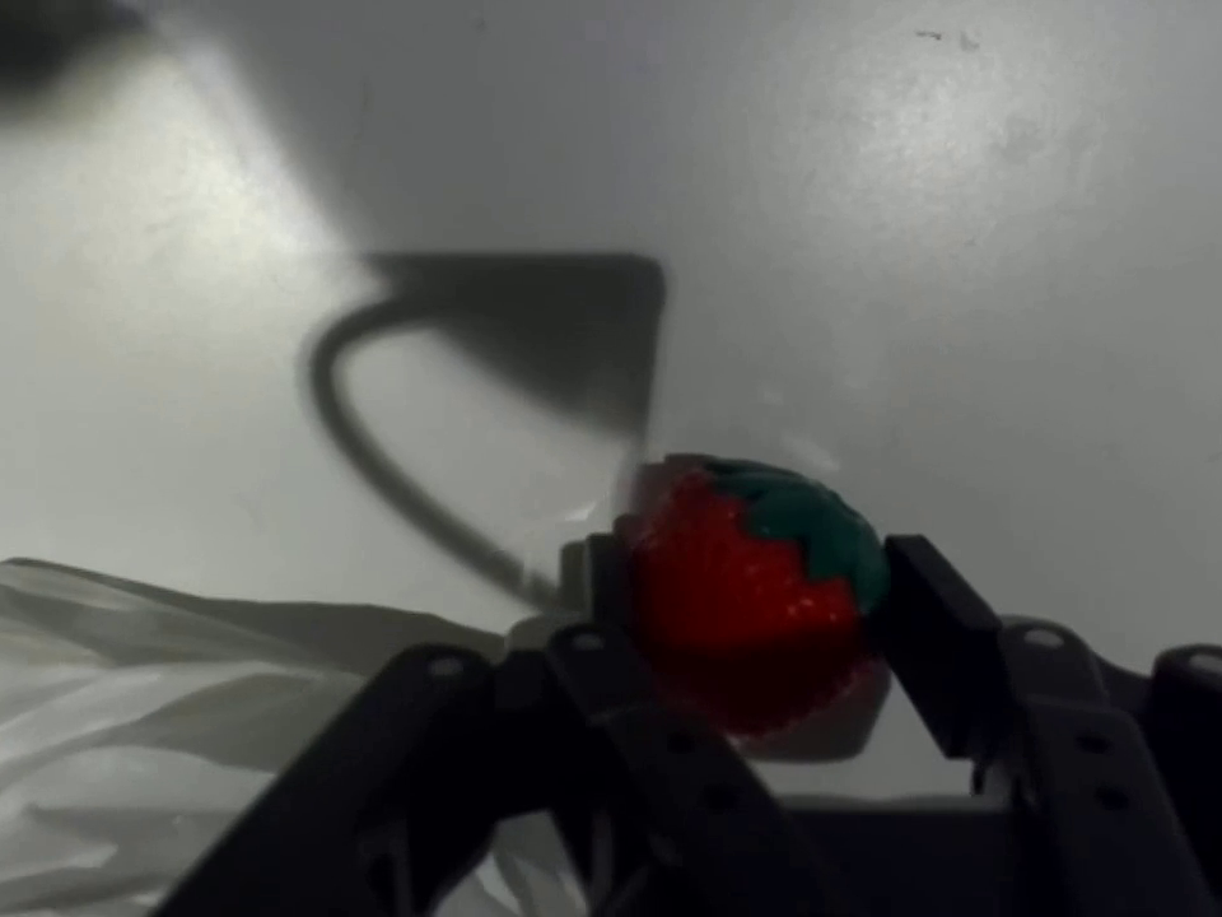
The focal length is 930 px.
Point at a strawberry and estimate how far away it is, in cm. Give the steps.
Location: (738, 578)
Opposite edges: (654, 503), (849, 677)
Size in pixels = √((849 - 654)² + (677 - 503)²) = 261 px
Actual size ≈ 4.2 cm
Depth = focal length × actual size / size in pixels = 930 × 4.2 / 261 = 15.0 cm
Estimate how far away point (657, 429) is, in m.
0.178
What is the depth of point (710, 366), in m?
0.175
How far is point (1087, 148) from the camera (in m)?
0.167
